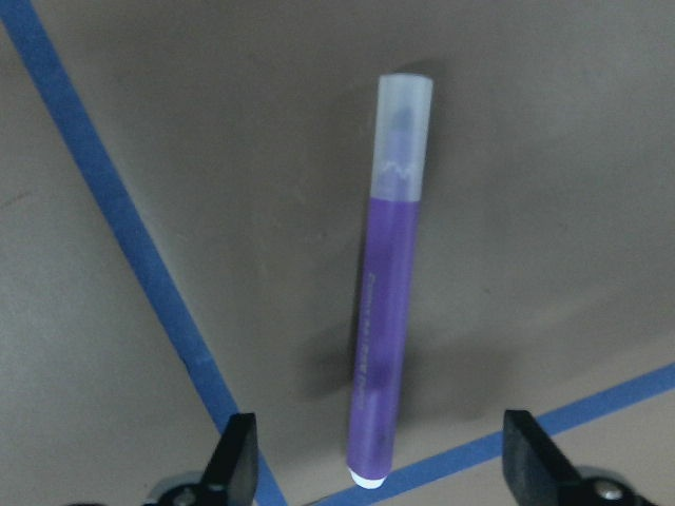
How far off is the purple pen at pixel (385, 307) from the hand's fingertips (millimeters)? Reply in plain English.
The distance from the fingertips to the purple pen at pixel (385, 307) is 40 millimeters.
